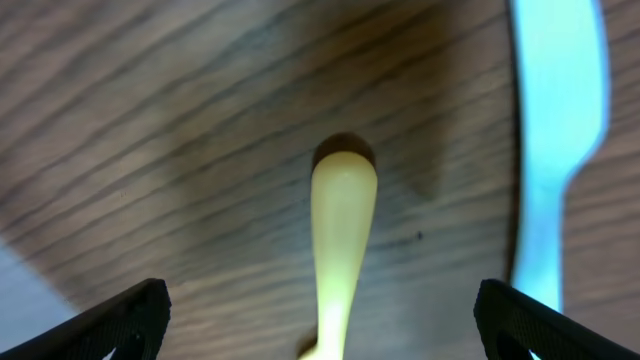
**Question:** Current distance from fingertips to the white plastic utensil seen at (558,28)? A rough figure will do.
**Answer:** 0.10 metres.

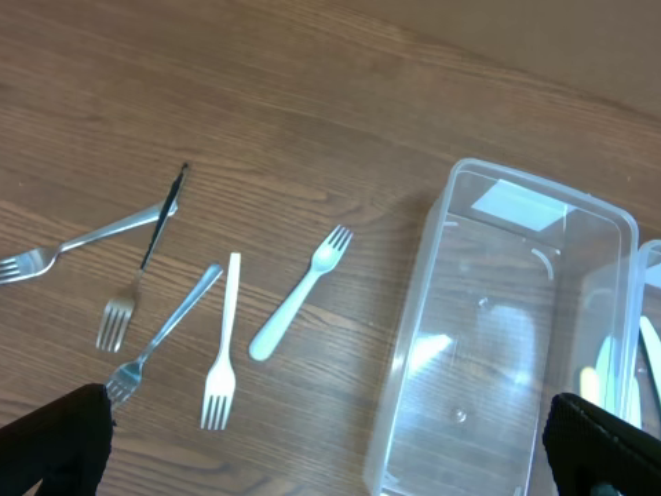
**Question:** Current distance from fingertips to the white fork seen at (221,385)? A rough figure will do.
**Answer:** 0.35 metres.

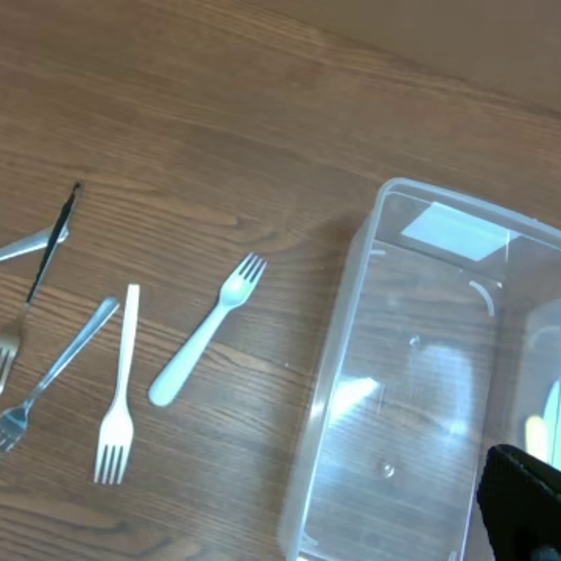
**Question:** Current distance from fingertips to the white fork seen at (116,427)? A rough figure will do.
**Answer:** 0.35 metres.

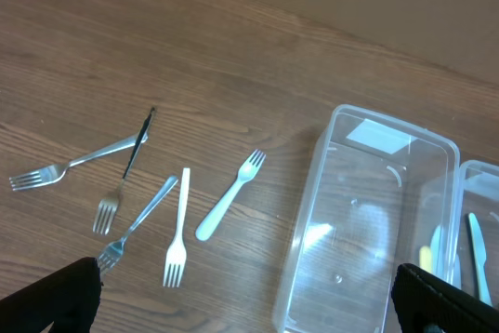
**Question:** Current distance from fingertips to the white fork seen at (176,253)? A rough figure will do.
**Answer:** 0.35 metres.

